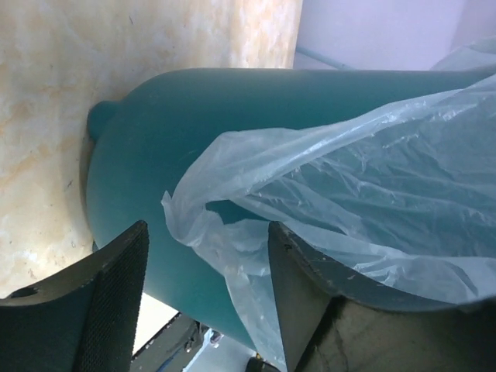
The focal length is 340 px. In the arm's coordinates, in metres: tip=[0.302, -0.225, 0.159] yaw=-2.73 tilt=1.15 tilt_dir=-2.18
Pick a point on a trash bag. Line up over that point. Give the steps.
Trash bag: pixel (397, 185)
Going straight down, the gripper lands at: (184, 223)
Gap right in the image: about 0.041 m
Gap up in the image: about 0.019 m
Image right, in the arm's axes = (cos(yaw), sin(yaw)) = (cos(-2.73), sin(-2.73)) = (-0.916, -0.400)
Image up, in the arm's axes = (-sin(yaw), cos(yaw)) = (0.400, -0.916)
Move = gap right * image right + gap up * image up = 0.041 * (-0.916, -0.400) + 0.019 * (0.400, -0.916) = (-0.030, -0.034) m
Target = tip + move = (0.302, -0.225) + (-0.030, -0.034) = (0.272, -0.259) m
Distance to move = sqrt((-0.030)^2 + (-0.034)^2) = 0.045 m
Already lined up (within 0.02 m)? 0.045 >= 0.02, so no
